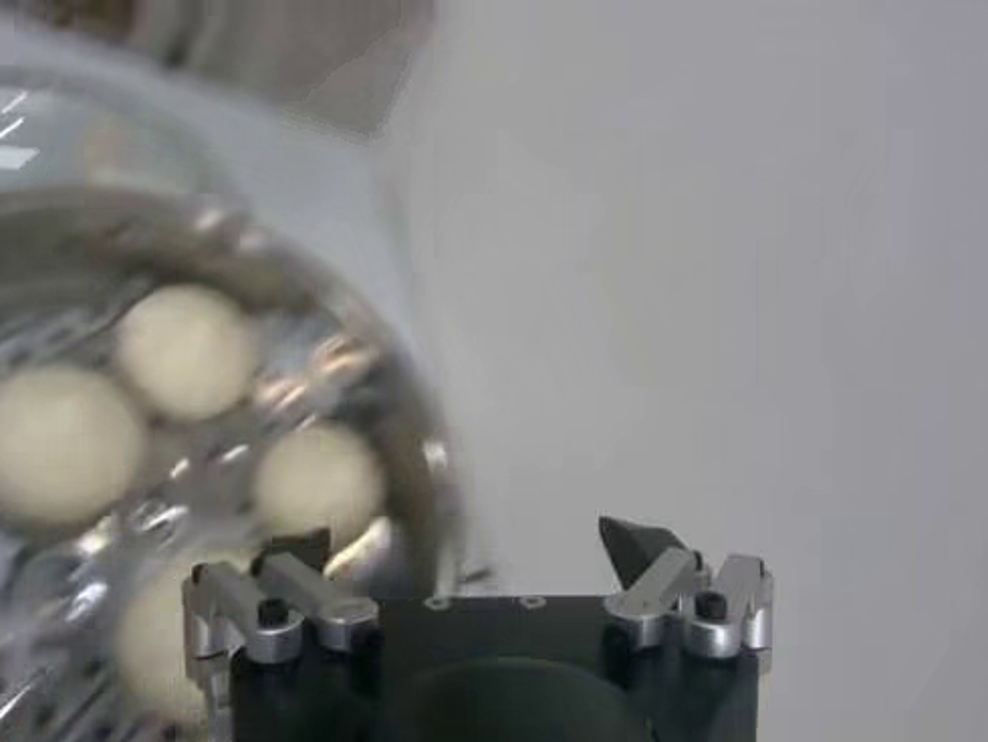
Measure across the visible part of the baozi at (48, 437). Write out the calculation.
Physical span ≈ 7.4 cm
Endpoints: (6, 381), (103, 510)
Span in pixels = √((103 − 6)² + (510 − 381)²) = 161 px
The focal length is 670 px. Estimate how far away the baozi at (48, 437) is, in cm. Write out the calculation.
Distance = focal length × physical span / span in pixels = 670 × 7.4 / 161 = 30.8 cm
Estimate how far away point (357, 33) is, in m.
0.951
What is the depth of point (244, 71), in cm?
127.6
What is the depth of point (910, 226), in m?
0.408
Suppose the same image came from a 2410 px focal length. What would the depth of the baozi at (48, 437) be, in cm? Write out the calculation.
Distance = focal length × physical span / span in pixels = 2410 × 7.4 / 161 = 110.8 cm
